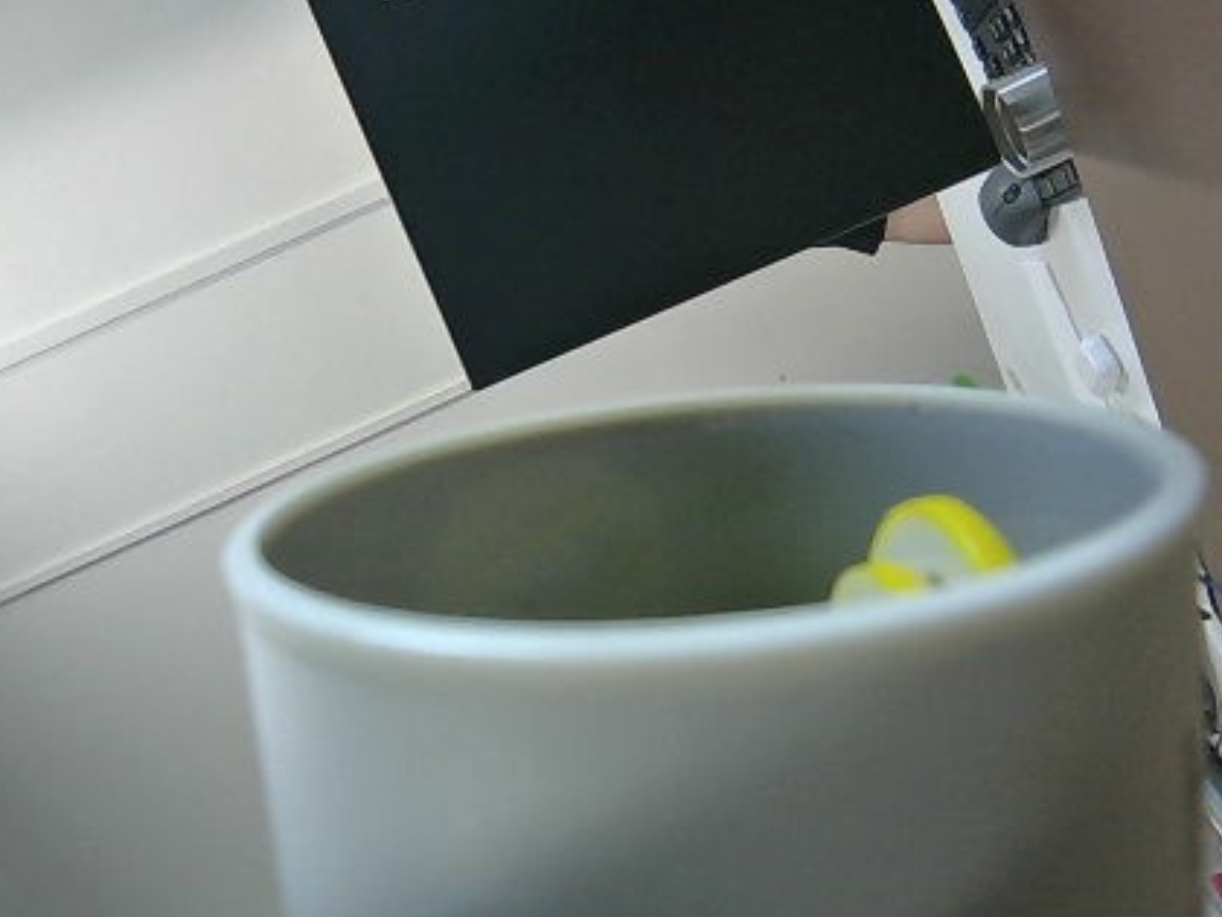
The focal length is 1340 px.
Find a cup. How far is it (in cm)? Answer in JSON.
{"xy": [606, 781], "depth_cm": 9.8}
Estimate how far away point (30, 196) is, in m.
2.56
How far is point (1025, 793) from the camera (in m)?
0.10
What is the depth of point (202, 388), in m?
2.68
